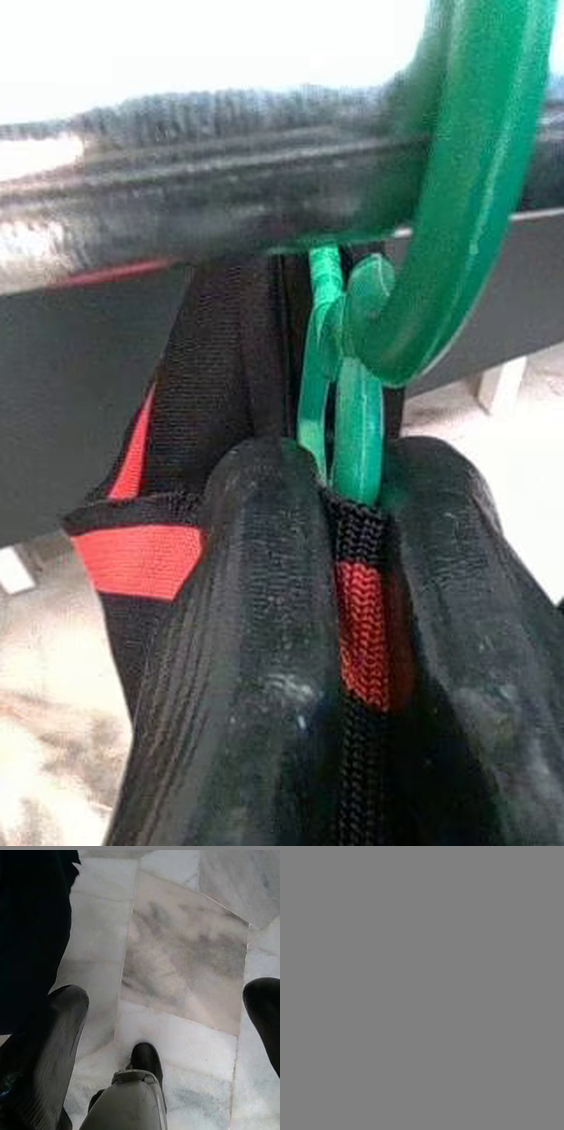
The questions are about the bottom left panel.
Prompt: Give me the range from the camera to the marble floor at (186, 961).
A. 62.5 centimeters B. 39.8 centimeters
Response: A

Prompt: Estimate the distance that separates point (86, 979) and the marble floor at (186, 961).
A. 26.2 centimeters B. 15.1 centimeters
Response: A

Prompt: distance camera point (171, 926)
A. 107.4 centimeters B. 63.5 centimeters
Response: B

